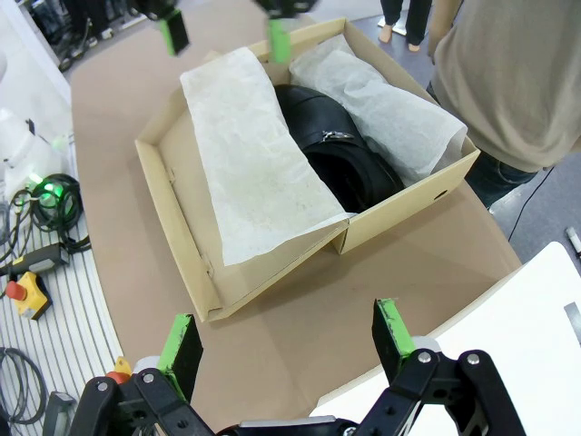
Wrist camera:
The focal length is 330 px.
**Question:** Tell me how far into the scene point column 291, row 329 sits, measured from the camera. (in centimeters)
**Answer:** 42.0

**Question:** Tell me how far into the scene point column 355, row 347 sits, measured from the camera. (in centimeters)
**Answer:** 40.6

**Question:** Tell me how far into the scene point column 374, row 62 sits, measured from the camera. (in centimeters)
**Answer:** 47.6

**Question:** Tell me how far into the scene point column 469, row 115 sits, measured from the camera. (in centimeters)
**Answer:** 57.6

